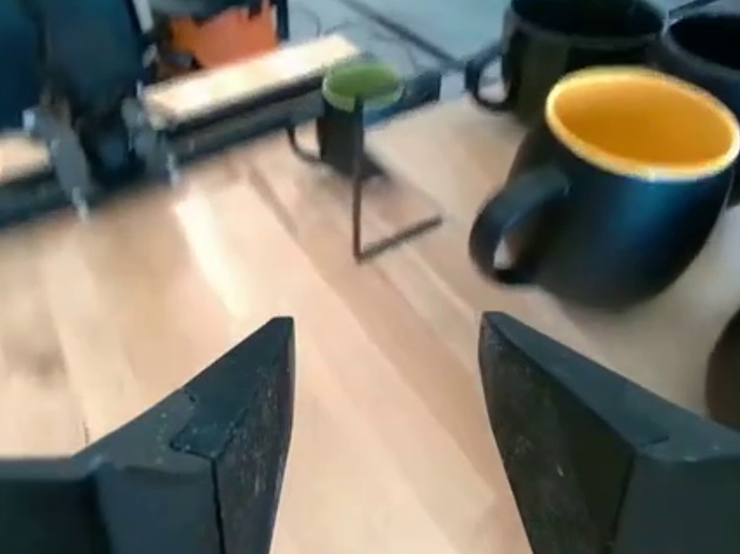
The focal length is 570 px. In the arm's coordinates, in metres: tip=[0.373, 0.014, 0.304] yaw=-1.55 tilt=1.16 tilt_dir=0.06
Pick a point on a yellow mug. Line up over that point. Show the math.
Yellow mug: pixel (641, 179)
Going straight down, the gripper lands: below the image
Offset right in the image ≈ 0.116 m
Offset up in the image ≈ 0.132 m
Image right, in the arm's axes = (cos(yaw), sin(yaw)) = (cos(-1.55), sin(-1.55)) = (0.021, -1.000)
Image up, in the arm's axes = (-sin(yaw), cos(yaw)) = (1.000, 0.021)
Move = offset right * image right + offset up * image up = 0.116 * (0.021, -1.000) + 0.132 * (1.000, 0.021) = (0.134, -0.113) m
Goal = tip + move = (0.373, 0.014) + (0.134, -0.113) = (0.507, -0.099) m
Length of the move = sqrt(0.134^2 + (-0.113)^2) = 0.175 m
Lined up before moving (within 0.02 m)? 0.175 >= 0.02, so no
